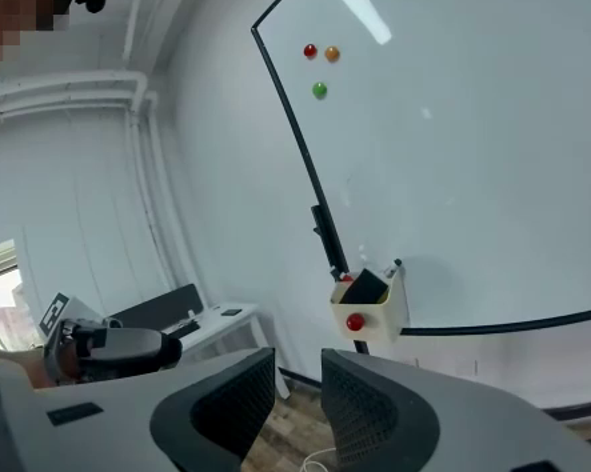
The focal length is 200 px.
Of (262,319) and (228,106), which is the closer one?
(228,106)

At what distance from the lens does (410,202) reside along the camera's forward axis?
0.315 m

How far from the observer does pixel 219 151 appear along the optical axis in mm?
1315

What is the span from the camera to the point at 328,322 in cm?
99.2

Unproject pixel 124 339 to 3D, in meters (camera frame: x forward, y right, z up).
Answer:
(0.136, -0.154, -0.090)

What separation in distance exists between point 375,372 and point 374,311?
0.837 ft

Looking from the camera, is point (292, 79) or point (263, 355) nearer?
point (263, 355)

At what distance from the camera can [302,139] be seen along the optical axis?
43.6cm

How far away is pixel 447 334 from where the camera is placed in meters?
0.305

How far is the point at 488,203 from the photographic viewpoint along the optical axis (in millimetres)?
228

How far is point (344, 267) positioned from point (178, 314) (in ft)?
4.720

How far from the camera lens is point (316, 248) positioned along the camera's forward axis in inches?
36.74

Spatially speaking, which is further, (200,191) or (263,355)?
(200,191)

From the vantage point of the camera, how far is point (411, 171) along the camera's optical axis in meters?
0.301

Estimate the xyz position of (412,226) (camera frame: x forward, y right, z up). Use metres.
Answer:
(0.321, 0.205, 0.020)

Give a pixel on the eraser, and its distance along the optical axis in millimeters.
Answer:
(368, 284), 318 millimeters

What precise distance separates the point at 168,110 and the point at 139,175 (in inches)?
34.76

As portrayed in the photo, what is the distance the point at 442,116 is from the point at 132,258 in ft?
6.082
